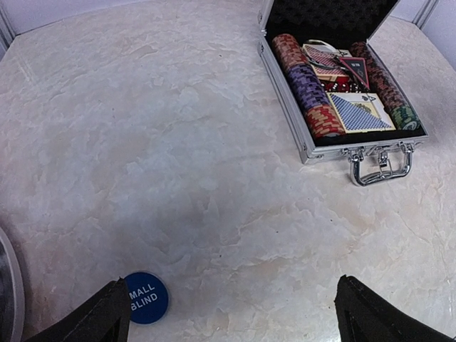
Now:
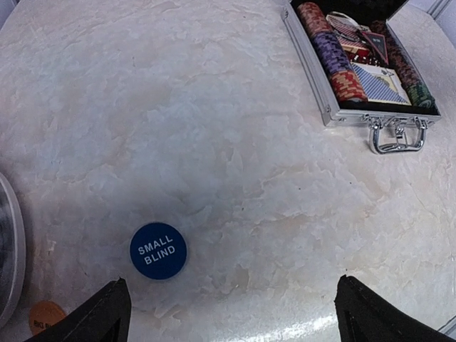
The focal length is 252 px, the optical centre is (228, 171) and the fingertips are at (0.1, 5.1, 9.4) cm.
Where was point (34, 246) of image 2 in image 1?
[32, 293]
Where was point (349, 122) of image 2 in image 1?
[328, 158]
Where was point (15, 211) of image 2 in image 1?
[12, 261]
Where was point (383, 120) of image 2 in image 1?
[364, 150]
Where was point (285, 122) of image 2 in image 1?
[261, 165]
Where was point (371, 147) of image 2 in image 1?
[353, 180]
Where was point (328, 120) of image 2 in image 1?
[305, 158]
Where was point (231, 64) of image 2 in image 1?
[206, 108]
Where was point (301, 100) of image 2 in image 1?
[278, 140]
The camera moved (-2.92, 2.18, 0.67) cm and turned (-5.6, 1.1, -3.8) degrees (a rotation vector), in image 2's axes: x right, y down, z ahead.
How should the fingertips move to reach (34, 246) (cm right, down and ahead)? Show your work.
In image 1: (32, 293)
Lens distortion: too large to triangulate
Estimated depth ≈ 18.3 cm
Right of the camera ≈ -18.5 cm
Down from the camera ≈ 7.2 cm
From the fingertips = (right, down, depth) − fingertips = (-18.5, 7.2, 18.3) − (0.1, 5.1, 9.4) = (-18.6, 2.1, 8.9) cm
Between the fingers? no
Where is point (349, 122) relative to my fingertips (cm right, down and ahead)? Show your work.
In image 1: (328, 158)
Lens distortion: too large to triangulate
Estimated depth ≈ 26.3 cm
Right of the camera ≈ 13.9 cm
Down from the camera ≈ -5.5 cm
From the fingertips = (right, down, depth) − fingertips = (13.9, -5.5, 26.3) − (0.1, 5.1, 9.4) = (13.8, -10.6, 16.9) cm
Between the fingers? no
